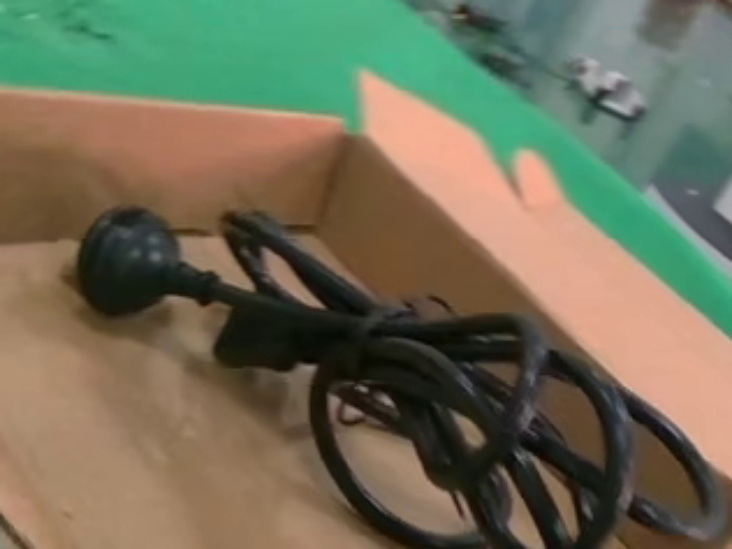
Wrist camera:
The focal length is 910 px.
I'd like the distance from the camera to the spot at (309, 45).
Around 24.7 inches.
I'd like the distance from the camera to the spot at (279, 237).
Around 12.1 inches.
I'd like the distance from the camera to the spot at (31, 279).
Around 12.7 inches.
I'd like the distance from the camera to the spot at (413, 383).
Around 10.1 inches.
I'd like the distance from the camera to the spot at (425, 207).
Around 15.2 inches.
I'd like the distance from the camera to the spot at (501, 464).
Around 8.5 inches.
